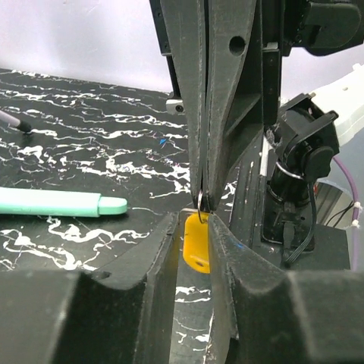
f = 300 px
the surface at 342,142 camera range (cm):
35
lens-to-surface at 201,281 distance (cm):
35
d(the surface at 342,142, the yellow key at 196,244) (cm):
27
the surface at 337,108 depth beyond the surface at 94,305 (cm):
29
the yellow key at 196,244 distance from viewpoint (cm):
17
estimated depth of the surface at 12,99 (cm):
63
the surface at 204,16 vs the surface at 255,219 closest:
surface at 204,16
